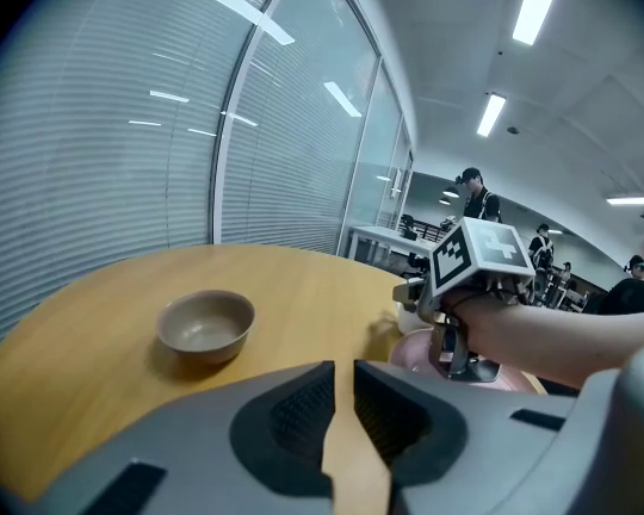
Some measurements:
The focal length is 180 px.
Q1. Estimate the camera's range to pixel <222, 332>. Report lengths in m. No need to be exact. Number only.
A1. 0.2

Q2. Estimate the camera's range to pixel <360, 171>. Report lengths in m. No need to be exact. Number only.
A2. 1.5

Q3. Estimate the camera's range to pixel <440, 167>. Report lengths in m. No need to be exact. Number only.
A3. 3.3

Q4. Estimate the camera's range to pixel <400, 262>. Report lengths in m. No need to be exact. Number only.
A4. 3.6

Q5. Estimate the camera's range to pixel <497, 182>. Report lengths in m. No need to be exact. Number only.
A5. 2.7

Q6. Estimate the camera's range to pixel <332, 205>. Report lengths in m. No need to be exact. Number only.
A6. 1.3

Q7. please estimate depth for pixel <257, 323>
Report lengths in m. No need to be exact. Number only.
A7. 0.3

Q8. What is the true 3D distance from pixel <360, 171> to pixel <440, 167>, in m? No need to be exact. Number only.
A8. 3.2

